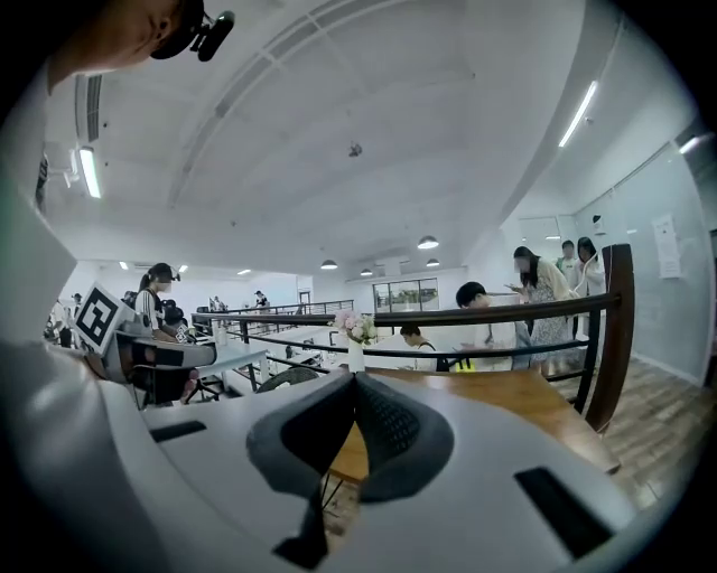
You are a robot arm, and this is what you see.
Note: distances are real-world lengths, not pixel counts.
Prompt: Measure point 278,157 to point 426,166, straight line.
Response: 271.2 centimetres.

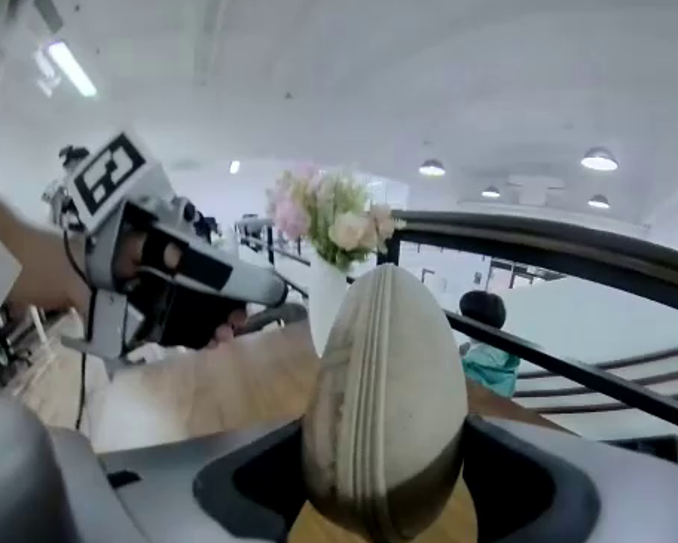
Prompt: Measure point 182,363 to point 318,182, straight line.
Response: 42.7 centimetres.

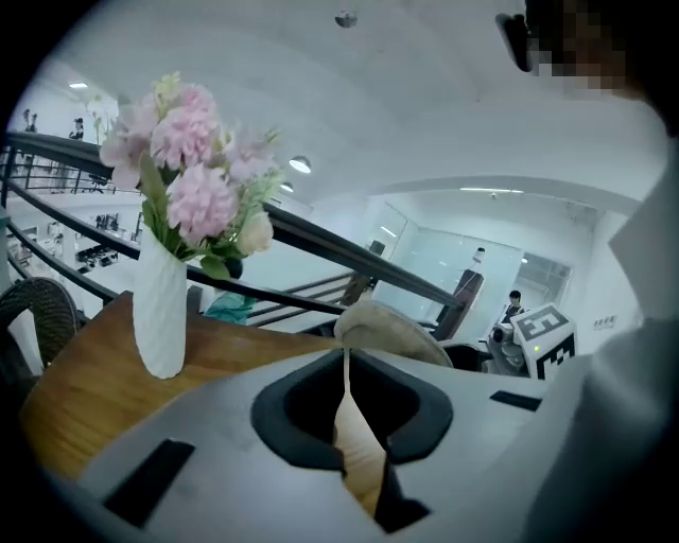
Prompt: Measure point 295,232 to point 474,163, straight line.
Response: 187.5 centimetres.

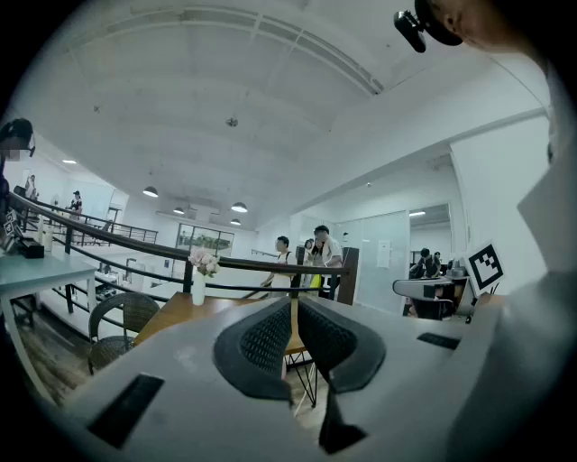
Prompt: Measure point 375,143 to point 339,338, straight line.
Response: 207.9 centimetres.

